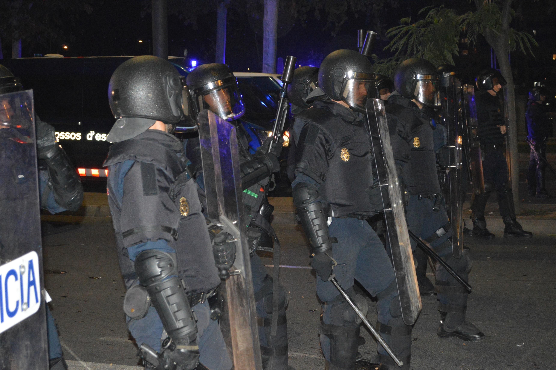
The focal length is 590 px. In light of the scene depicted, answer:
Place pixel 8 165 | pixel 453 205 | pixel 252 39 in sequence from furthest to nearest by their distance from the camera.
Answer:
pixel 252 39
pixel 453 205
pixel 8 165

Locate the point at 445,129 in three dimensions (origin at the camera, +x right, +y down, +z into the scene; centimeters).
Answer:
(139, -46, 489)

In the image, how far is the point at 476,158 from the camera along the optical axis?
217 inches

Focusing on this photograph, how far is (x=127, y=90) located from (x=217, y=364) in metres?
1.23

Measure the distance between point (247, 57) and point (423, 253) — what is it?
23.8 meters

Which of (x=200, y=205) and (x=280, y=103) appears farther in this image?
(x=280, y=103)

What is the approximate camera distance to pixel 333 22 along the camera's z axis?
29.0 m

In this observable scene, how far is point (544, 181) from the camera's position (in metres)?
10.1

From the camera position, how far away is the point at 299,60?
94.0 ft

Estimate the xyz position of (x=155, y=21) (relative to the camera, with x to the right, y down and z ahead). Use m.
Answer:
(-1.71, -2.28, 8.21)

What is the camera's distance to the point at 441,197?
15.0 feet

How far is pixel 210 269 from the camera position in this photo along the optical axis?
2.41m

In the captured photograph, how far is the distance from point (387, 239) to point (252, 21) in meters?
21.0

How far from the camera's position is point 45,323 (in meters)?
1.94

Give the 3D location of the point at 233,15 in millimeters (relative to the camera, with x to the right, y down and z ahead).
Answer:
(-1979, -7495, 26016)

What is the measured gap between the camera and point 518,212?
8.64 meters

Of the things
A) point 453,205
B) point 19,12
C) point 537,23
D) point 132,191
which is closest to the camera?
point 132,191

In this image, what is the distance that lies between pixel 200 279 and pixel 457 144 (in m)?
3.04

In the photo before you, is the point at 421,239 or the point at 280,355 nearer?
the point at 280,355

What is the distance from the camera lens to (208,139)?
255 cm

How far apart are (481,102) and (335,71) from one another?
15.0 feet

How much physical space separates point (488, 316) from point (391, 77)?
4616 mm

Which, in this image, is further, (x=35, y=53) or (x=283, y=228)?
(x=35, y=53)
